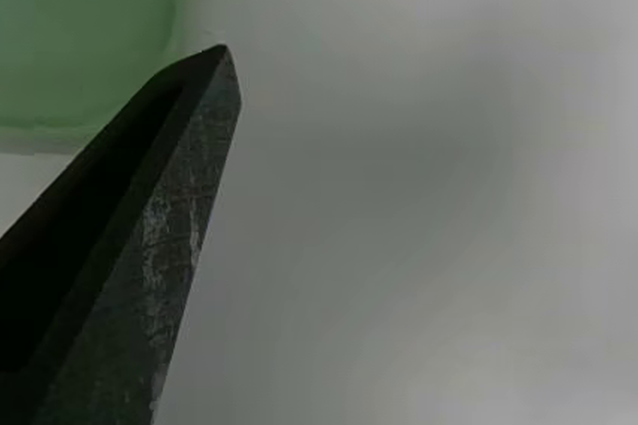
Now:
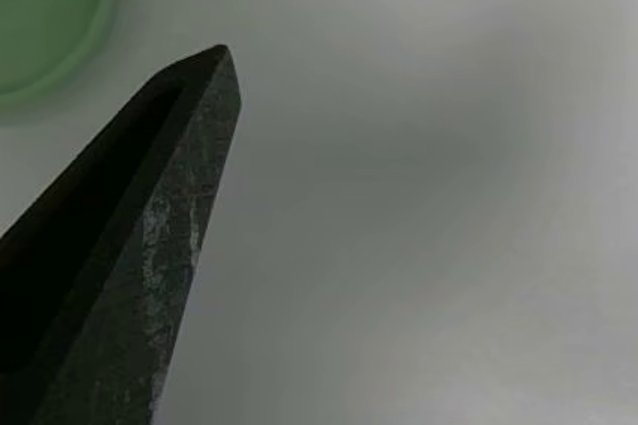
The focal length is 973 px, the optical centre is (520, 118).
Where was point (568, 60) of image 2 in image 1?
[604, 108]
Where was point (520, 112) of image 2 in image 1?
[556, 156]
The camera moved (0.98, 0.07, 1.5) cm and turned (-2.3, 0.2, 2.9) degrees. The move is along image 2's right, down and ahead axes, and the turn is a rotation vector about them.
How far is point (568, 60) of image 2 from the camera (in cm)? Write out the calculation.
In image 1: (604, 108)
Lens distortion: small
Corrected for the turn = (604, 108) rotated by (2.3, -0.2, -2.9) degrees = (599, 65)
Shift in x = 599 - 568 = 31 px
Pixels from centre = 599 - 520 = 79 px
Depth = (focal length * move right - pixels from centre * move ahead) / shift = (973 * 0.98 - 79 * 1.5) / 31 = (953.54 - 118.5) / 31 = 835.04 / 31 = 26.9 cm
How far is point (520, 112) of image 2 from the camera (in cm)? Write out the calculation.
In image 1: (556, 156)
Lens distortion: small
Corrected for the turn = (556, 156) rotated by (2.3, -0.2, -2.9) degrees = (553, 115)
Shift in x = 553 - 520 = 33 px
Pixels from centre = 553 - 520 = 33 px
Depth = (focal length * move right - pixels from centre * move ahead) / shift = (973 * 0.98 - 33 * 1.5) / 33 = (953.54 - 49.5) / 33 = 904.04 / 33 = 27.4 cm
